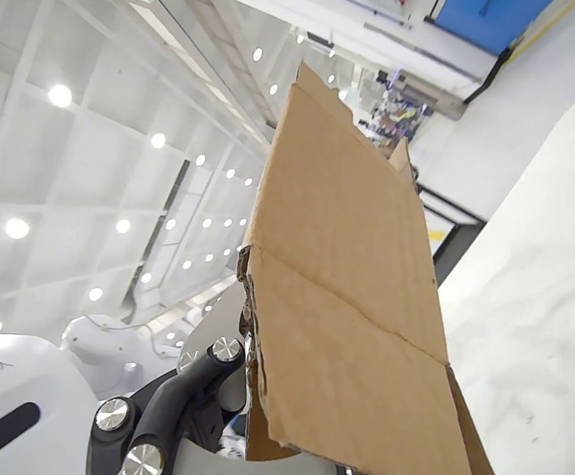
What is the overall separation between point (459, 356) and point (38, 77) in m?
3.54

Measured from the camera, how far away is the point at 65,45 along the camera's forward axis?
2576 mm

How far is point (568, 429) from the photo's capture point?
0.748ft

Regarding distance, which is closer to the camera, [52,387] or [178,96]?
[52,387]

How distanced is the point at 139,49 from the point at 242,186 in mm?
3160

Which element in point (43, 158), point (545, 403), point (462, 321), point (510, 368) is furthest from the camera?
point (43, 158)

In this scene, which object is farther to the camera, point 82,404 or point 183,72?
point 183,72

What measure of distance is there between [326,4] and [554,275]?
11.730 feet

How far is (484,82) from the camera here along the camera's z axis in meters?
3.63

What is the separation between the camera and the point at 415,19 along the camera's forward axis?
3424mm

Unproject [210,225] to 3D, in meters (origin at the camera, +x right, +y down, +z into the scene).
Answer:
(-1.646, -0.215, 5.981)

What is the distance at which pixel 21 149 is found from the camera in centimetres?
256.8

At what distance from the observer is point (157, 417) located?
0.06 m

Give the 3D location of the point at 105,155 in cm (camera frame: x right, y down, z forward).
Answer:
(-215.3, -95.0, 341.0)

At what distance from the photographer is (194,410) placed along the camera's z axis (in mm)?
70

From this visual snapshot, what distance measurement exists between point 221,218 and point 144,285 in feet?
6.39

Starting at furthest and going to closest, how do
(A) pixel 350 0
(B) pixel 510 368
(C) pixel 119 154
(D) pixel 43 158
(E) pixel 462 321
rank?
1. (C) pixel 119 154
2. (A) pixel 350 0
3. (D) pixel 43 158
4. (E) pixel 462 321
5. (B) pixel 510 368

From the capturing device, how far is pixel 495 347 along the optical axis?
373 mm

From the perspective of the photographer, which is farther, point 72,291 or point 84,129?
point 72,291

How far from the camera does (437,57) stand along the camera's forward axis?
11.595 ft

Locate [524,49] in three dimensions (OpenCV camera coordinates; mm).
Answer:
(2440, -1949, 3181)

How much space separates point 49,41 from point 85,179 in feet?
4.50

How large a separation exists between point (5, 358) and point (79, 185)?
145.68 inches
